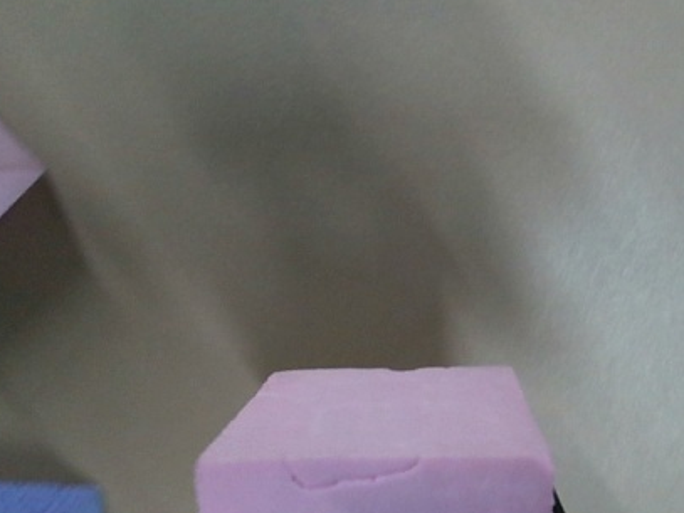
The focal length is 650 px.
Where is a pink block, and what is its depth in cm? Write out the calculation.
Pixel: (373, 502)
Opposite edges: (200, 506), (552, 506)
Apparent size = 552 - 200 = 352 px
Actual size ~ 5.8 cm
Depth = focal length * actual size / apparent size = 650 * 5.8 / 352 = 10.7 cm
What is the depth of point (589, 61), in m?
0.217
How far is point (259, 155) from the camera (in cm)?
23.0
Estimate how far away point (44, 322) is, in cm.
24.5
